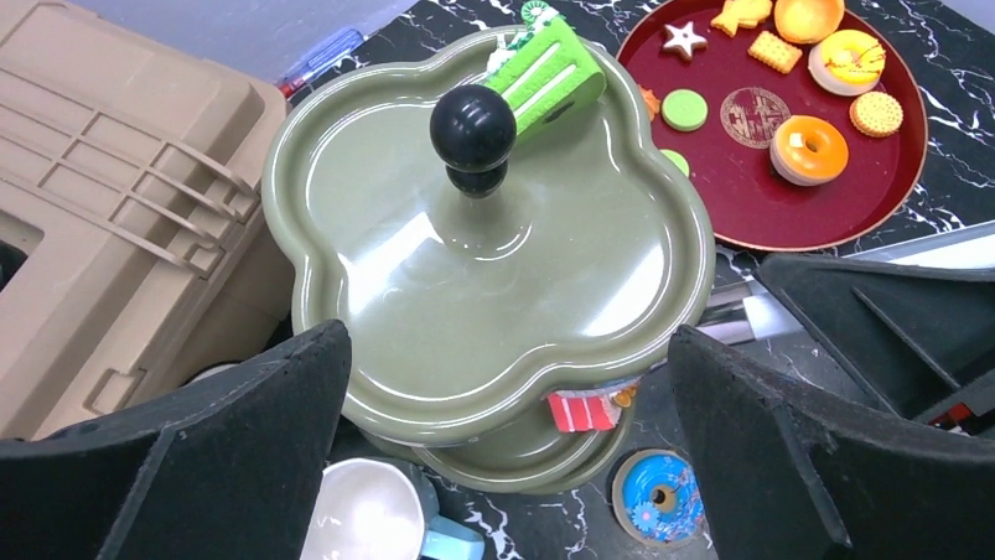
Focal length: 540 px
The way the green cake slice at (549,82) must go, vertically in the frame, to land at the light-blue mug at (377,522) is down.
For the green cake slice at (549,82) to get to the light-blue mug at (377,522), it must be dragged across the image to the left.
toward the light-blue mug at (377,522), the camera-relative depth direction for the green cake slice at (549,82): farther
